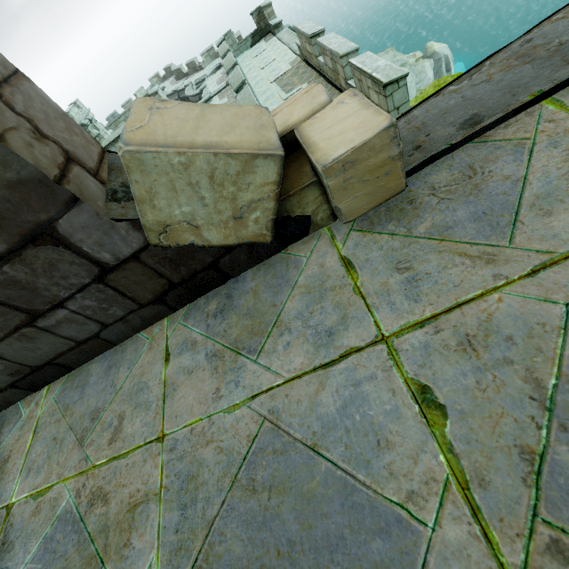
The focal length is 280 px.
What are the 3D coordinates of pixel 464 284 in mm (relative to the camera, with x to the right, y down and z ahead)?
(719, 2, 1136)

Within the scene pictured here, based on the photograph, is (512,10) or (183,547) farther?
(512,10)

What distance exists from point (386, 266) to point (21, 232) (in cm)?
166

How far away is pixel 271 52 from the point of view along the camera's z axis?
53.1 feet

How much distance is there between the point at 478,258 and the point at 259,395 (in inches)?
43.7

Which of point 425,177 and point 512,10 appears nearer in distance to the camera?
point 425,177

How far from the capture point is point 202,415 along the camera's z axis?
141 cm

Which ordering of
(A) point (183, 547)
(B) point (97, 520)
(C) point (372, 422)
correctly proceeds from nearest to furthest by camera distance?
(C) point (372, 422) → (A) point (183, 547) → (B) point (97, 520)

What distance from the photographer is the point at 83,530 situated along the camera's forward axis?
1396mm

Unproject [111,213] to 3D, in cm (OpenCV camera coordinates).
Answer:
(-84, -34, 137)

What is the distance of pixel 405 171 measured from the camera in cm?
158

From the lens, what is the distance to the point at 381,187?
4.49ft

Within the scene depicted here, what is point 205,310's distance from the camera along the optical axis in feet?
5.84

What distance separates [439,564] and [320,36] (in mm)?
14295

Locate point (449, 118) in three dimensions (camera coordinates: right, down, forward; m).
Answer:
(0.95, -0.95, 1.63)

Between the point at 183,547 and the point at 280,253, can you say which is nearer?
the point at 183,547

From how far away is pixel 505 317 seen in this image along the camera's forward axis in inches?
39.9

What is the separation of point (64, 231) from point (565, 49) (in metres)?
2.68

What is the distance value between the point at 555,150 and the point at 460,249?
608 millimetres

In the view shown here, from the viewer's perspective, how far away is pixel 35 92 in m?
1.32

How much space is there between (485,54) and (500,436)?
65620 millimetres

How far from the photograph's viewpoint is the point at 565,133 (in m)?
1.25

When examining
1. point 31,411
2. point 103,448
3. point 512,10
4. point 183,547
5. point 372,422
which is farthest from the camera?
point 512,10
